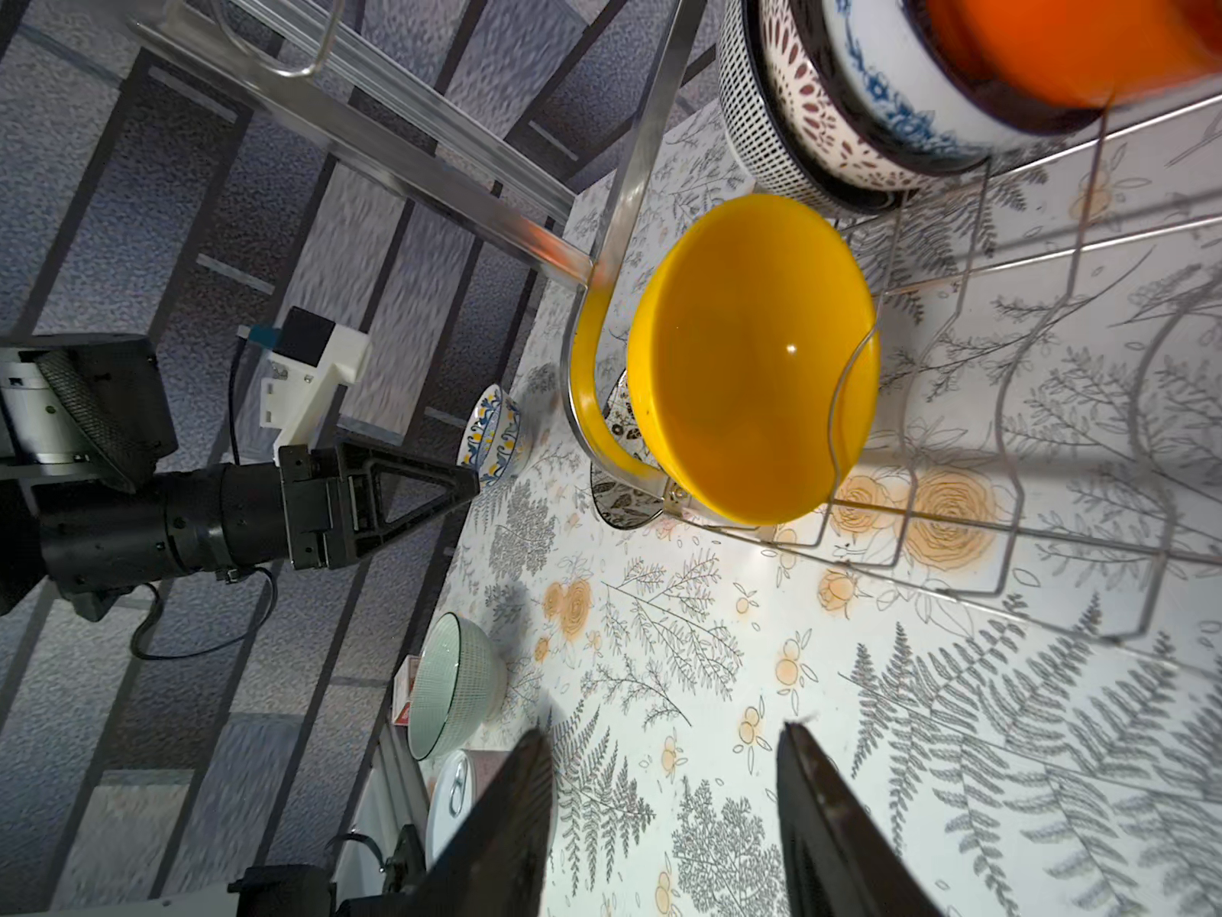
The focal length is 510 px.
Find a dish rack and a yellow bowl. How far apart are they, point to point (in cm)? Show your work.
Dish rack: pixel (1136, 545), depth ≈ 16.2 cm
Yellow bowl: pixel (754, 316), depth ≈ 20.1 cm
Difference in the image plane ≈ 13.7 cm
Depth difference = 20.1 - 16.2 = 3.9 cm
Total distance = √(difference in the image plane² + depth difference²) = √(13.7² + 3.9²) = 14.2 cm
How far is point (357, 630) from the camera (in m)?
0.69
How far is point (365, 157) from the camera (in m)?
0.17
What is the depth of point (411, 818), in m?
0.55
